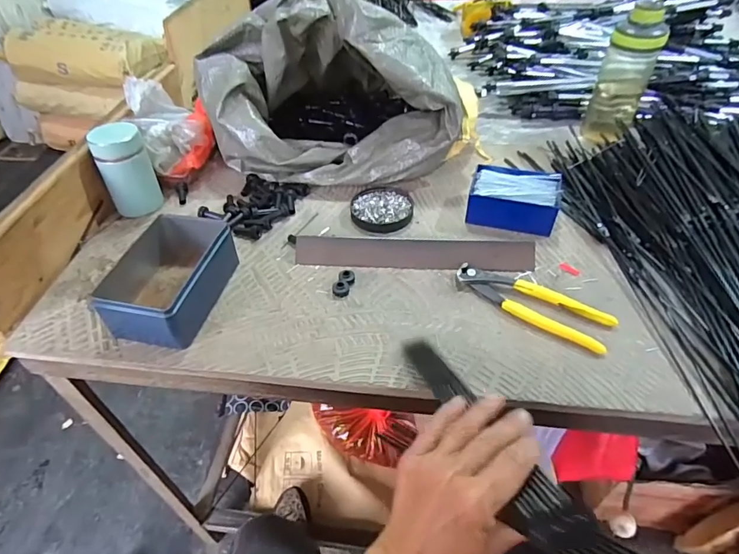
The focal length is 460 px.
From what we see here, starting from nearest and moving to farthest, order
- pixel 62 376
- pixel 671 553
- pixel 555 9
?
pixel 62 376 < pixel 555 9 < pixel 671 553

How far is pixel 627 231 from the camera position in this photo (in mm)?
585

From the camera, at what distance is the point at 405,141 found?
64.3cm

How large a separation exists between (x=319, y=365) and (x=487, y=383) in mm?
164

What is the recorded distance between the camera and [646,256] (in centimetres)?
56.0

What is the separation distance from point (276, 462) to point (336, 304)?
0.725 meters

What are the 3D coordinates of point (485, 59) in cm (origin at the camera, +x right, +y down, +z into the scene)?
(24.4, -46.4, 99.8)

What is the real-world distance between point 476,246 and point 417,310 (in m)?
0.118

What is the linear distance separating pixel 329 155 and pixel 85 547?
1.158 meters

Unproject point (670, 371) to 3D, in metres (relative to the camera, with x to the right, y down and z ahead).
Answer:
(0.287, 0.090, 0.458)

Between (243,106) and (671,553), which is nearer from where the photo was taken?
(243,106)

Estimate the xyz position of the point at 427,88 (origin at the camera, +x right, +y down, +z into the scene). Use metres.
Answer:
(0.074, -0.244, 0.603)

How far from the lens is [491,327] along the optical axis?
1.636 feet

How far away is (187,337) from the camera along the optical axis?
1.573 ft

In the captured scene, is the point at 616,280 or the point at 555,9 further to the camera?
the point at 555,9

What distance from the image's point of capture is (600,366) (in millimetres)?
461

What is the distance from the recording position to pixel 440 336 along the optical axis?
48.8cm

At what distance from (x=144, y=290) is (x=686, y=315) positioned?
0.600m

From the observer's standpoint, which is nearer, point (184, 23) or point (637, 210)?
point (637, 210)

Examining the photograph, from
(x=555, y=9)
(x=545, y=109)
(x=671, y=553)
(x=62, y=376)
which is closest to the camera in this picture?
(x=62, y=376)

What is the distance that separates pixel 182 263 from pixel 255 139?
0.668 feet

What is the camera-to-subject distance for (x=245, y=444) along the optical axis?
1.242 meters

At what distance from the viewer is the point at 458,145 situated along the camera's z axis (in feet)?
2.182
